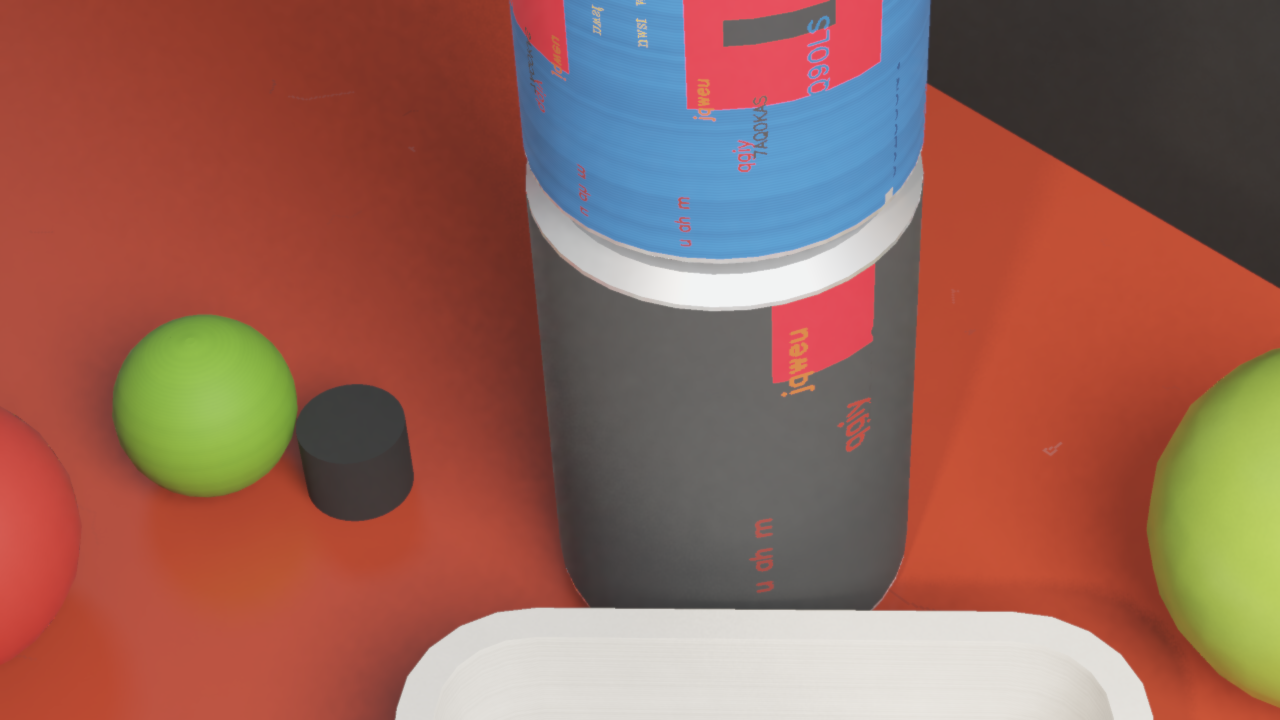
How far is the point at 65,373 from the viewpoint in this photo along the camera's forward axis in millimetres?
607

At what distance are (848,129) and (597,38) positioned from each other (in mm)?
47

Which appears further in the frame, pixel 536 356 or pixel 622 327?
pixel 536 356

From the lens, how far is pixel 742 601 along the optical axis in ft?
1.703

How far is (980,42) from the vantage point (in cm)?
90.6

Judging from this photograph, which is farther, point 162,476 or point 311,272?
point 311,272

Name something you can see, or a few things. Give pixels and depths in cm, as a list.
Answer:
- ball [204,406]: 55.0 cm

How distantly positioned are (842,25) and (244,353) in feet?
0.600

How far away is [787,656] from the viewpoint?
502 millimetres

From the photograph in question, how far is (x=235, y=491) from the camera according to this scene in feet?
1.864

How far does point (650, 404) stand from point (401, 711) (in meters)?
0.075

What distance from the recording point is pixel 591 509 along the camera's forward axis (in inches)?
20.44

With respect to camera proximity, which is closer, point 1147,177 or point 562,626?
point 562,626

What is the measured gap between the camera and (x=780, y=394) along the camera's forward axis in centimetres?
47.9

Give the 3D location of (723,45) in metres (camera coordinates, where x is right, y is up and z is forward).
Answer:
(0.014, 0.051, 0.423)

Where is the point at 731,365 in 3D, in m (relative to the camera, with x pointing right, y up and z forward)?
(0.016, -0.001, 0.472)

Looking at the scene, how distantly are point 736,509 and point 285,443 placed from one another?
0.384 ft

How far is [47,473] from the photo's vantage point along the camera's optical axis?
52.8cm
